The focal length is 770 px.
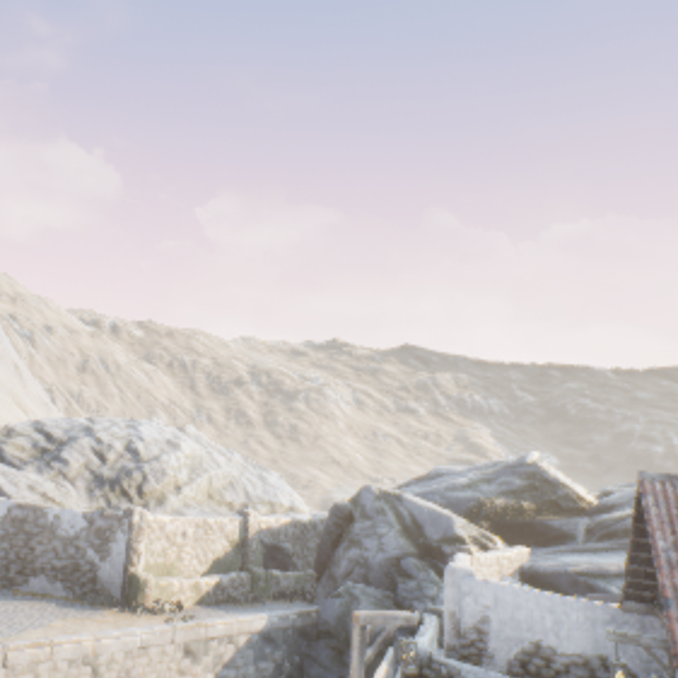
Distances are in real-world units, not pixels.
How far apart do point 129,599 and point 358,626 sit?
1396 centimetres

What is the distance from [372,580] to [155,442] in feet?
47.5

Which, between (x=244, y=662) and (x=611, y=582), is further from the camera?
(x=611, y=582)

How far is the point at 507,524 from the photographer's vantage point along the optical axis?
36263 mm

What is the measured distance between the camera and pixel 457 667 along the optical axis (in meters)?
21.2

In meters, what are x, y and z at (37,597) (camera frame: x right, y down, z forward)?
(-10.53, 8.93, 25.94)

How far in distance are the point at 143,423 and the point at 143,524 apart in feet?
52.5

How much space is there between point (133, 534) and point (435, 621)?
10.3 metres

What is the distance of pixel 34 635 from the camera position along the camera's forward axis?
835 inches

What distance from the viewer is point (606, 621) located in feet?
68.3

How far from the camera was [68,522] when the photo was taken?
88.7 feet

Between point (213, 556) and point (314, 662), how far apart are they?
17.1 feet

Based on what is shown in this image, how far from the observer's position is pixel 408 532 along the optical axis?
32.2 m

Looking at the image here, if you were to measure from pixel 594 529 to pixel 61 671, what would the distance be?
2318 centimetres

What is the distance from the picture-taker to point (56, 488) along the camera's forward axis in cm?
3228

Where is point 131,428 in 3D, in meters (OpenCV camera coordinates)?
(-11.49, 4.86, 41.11)

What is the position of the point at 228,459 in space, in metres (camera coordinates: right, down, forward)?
(-6.53, 6.68, 43.46)

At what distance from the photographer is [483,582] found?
21794mm

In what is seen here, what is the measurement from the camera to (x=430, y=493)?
36.7 meters
